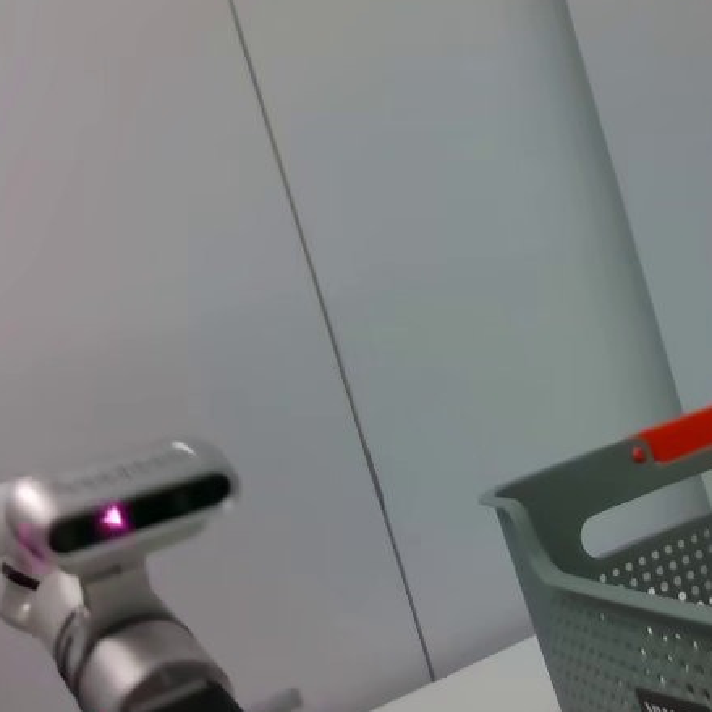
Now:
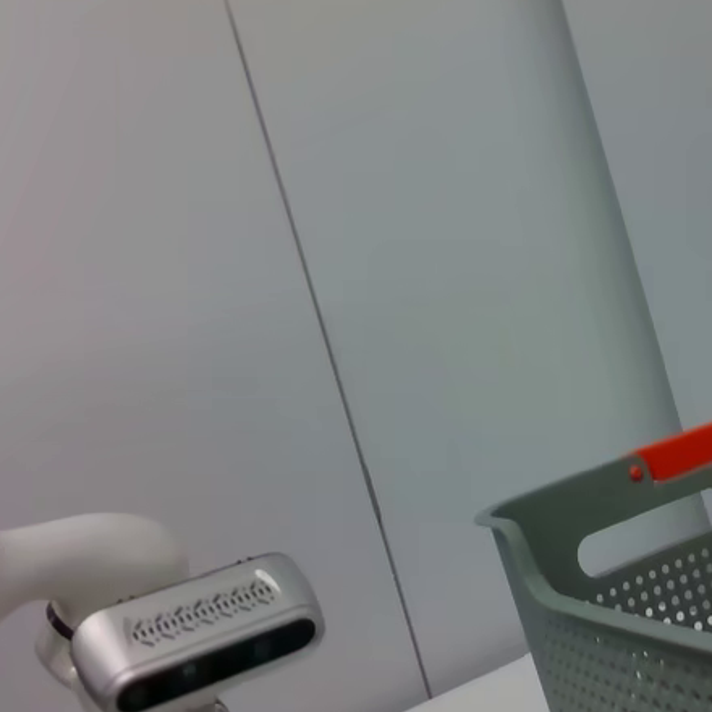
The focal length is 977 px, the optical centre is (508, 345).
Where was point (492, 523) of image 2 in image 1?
[496, 503]
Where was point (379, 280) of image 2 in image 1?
[381, 266]
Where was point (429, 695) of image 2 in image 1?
[433, 677]
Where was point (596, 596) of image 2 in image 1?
[599, 576]
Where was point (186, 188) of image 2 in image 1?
[188, 174]
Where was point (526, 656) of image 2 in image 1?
[531, 636]
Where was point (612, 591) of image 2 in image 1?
[615, 571]
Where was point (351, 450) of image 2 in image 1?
[355, 435]
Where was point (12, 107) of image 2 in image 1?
[13, 94]
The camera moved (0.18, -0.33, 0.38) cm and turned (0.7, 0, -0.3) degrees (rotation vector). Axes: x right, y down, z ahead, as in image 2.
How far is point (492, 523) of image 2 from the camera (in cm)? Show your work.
Match in image 1: (496, 503)
Lens distortion: small
Without the rotation = (496, 503) rotated by (-0.7, 0, 0.3) degrees = (495, 515)
Shift in y = 515 - 523 = -8 px, too small to triangulate
Estimated depth ~ 51.6 cm
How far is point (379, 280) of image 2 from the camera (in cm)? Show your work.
Match in image 1: (381, 266)
Lens distortion: small
Without the rotation = (381, 266) rotated by (-0.7, 0, 0.3) degrees = (382, 277)
Shift in x = 382 - 379 = 3 px, too small to triangulate
Estimated depth ~ 91.3 cm
